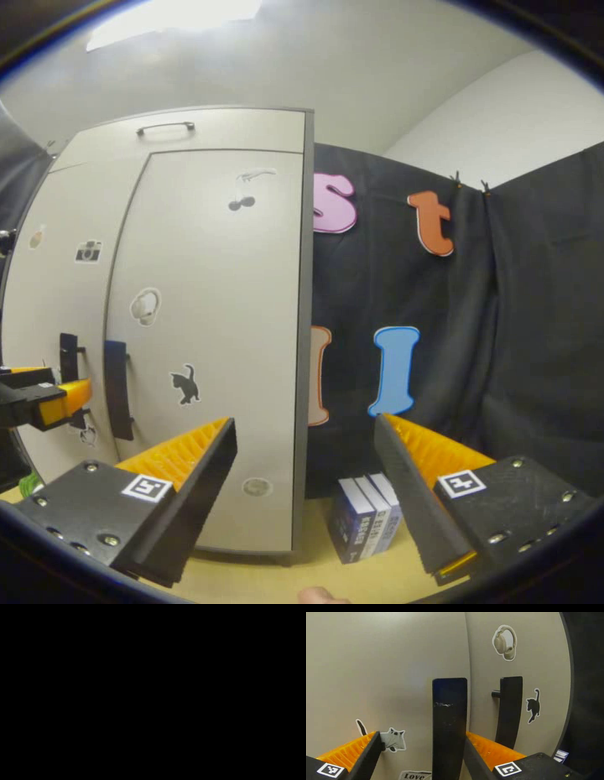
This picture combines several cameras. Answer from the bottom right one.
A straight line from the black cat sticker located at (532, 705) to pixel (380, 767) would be 22 centimeters long.
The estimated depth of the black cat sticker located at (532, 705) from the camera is 20 centimeters.
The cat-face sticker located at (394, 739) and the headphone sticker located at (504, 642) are 18 centimeters apart.
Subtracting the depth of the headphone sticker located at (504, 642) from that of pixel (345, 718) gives -4 centimeters.
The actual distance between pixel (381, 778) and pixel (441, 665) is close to 17 centimeters.
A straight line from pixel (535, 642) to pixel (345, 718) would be 27 centimeters long.
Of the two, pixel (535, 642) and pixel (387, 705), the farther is pixel (535, 642).
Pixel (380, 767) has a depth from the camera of 15 centimeters.
